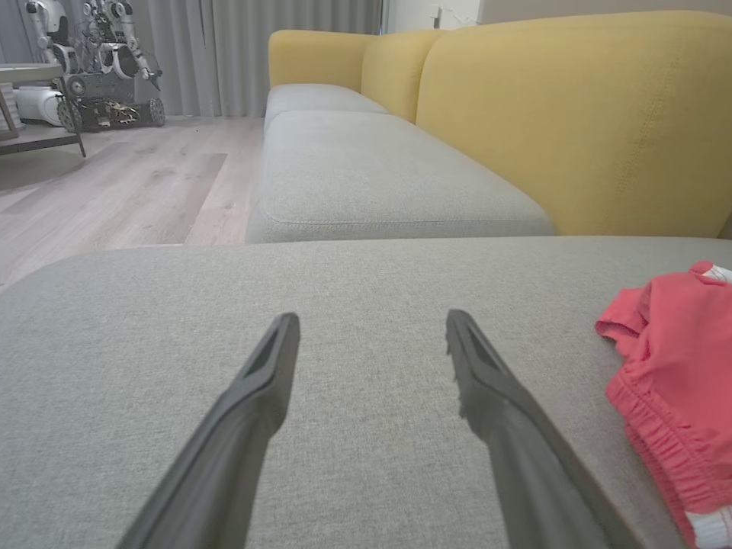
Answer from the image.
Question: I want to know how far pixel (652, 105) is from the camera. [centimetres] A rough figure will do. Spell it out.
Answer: Fifty-seven centimetres

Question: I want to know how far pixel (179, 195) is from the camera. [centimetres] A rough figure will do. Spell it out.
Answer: One hundred sixty-one centimetres

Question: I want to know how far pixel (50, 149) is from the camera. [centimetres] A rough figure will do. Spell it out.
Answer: Two hundred sixteen centimetres

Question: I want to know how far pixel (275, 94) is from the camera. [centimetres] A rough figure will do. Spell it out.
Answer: Two hundred seventeen centimetres

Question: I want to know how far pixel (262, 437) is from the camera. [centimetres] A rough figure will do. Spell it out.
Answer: Eight centimetres

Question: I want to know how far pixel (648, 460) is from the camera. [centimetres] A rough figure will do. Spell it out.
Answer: Nineteen centimetres

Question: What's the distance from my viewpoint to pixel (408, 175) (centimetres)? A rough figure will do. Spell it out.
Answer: Seventy-three centimetres

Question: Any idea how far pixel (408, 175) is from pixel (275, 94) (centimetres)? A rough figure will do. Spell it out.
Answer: One hundred seventy-seven centimetres

